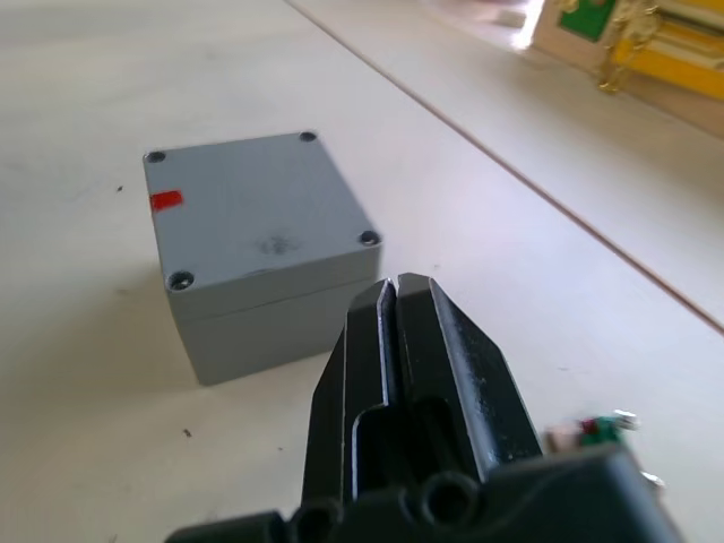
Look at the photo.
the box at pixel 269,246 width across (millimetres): 63
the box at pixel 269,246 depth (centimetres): 13.3
